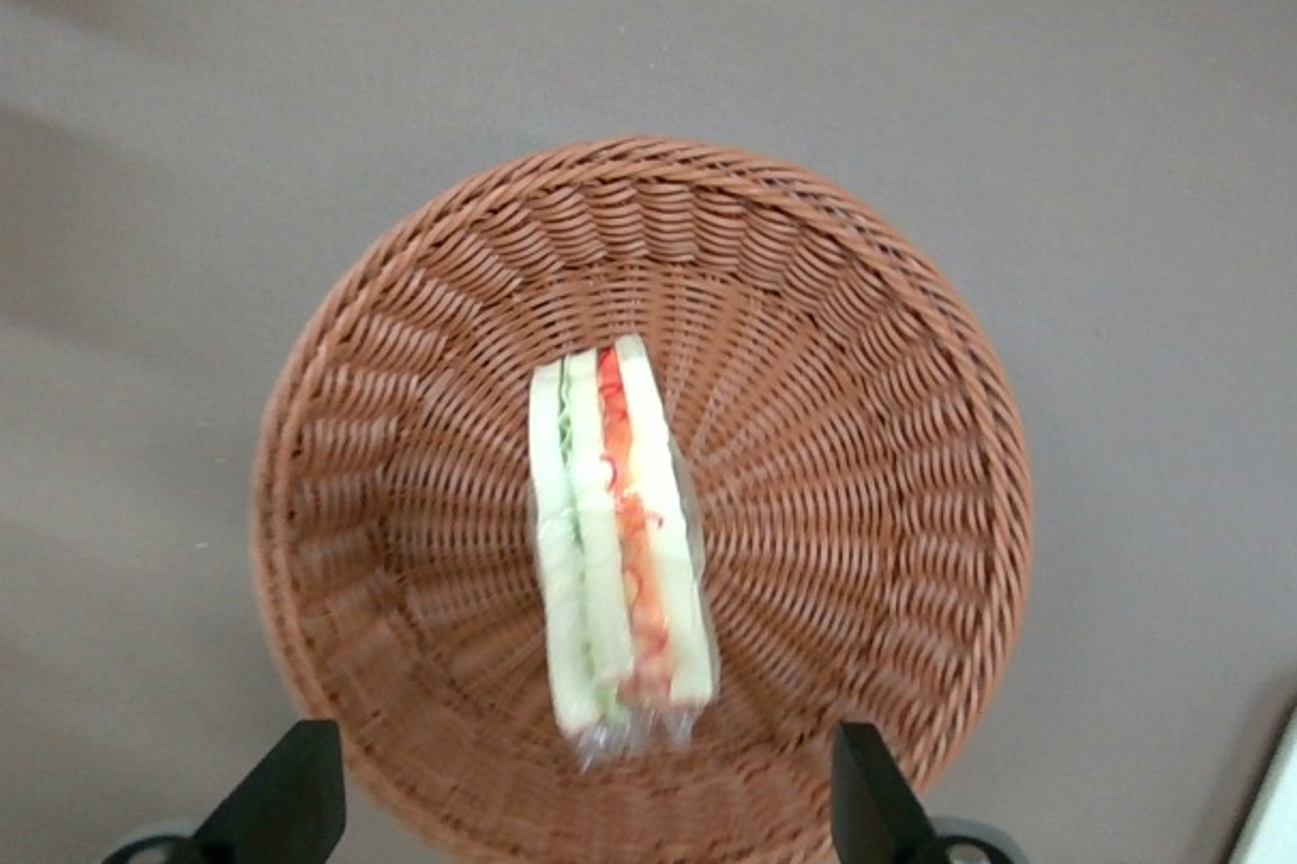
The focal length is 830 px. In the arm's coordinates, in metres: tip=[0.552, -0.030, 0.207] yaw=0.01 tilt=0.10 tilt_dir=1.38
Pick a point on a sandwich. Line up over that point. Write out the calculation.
Sandwich: at (618, 554)
Where the gripper would land: (607, 630)
Offset right in the image ≈ 0.003 m
Offset up in the image ≈ 0.020 m
Image right, in the arm's axes = (cos(yaw), sin(yaw)) = (cos(0.01), sin(0.01)) = (1.000, 0.010)
Image up, in the arm's axes = (-sin(yaw), cos(yaw)) = (-0.010, 1.000)
Move = offset right * image right + offset up * image up = 0.003 * (1.000, 0.010) + 0.020 * (-0.010, 1.000) = (0.003, 0.020) m
New position = tip + move = (0.552, -0.030) + (0.003, 0.020) = (0.555, -0.010) m
Distance to move = sqrt(0.003^2 + 0.020^2) = 0.02022 m
Already lined up (within 0.02 m)? 0.02022 >= 0.02, so no
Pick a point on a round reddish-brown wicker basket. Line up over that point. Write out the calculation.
Round reddish-brown wicker basket: at (867, 462)
Where the gripper would land: (607, 630)
Offset right in the image ≈ 0.106 m
Offset up in the image ≈ 0.042 m
Image right, in the arm's axes = (cos(yaw), sin(yaw)) = (cos(0.01), sin(0.01)) = (1.000, 0.010)
Image up, in the arm's axes = (-sin(yaw), cos(yaw)) = (-0.010, 1.000)
Move = offset right * image right + offset up * image up = 0.106 * (1.000, 0.010) + 0.042 * (-0.010, 1.000) = (0.106, 0.043) m
New position = tip + move = (0.552, -0.030) + (0.106, 0.043) = (0.658, 0.013) m
Distance to move = sqrt(0.106^2 + 0.043^2) = 0.114 m
Already lined up (within 0.02 m)? 0.114 >= 0.02, so no
